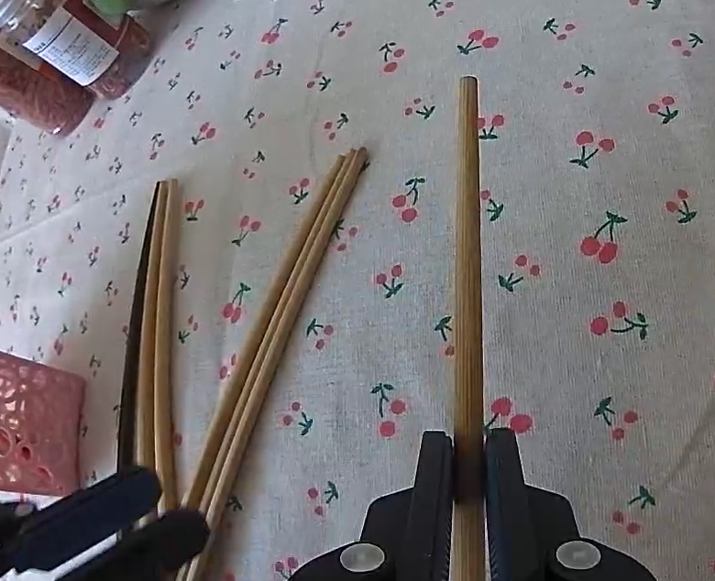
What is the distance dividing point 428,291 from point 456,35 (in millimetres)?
117

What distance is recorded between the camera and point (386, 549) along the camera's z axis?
0.080 metres

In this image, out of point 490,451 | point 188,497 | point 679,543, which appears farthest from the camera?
point 188,497

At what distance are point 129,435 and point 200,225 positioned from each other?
0.106 meters

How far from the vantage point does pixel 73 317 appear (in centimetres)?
30.7

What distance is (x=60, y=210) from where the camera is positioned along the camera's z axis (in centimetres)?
34.8

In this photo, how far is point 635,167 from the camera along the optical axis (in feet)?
0.555

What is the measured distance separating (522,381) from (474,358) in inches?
1.97

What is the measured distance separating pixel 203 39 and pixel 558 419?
11.76 inches

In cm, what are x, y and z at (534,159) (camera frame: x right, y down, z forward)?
(6.2, -4.7, 19.0)

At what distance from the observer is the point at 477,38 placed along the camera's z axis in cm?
21.9

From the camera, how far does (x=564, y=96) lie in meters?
0.191

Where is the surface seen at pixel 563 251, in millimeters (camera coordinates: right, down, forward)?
(66, -13, 175)

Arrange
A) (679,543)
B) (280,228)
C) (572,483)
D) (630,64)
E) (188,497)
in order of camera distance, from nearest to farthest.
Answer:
(679,543) → (572,483) → (630,64) → (188,497) → (280,228)

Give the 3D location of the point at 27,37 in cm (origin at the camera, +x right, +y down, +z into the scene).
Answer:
(-21.7, -15.6, 28.7)

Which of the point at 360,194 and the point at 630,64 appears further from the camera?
the point at 360,194

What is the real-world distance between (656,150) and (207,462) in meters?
0.203

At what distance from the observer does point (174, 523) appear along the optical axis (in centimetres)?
15.1

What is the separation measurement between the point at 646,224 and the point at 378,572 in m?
0.140

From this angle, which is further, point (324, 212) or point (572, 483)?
point (324, 212)

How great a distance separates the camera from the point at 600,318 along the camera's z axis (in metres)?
0.162

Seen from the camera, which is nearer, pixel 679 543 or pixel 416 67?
pixel 679 543

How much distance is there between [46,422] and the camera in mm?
259
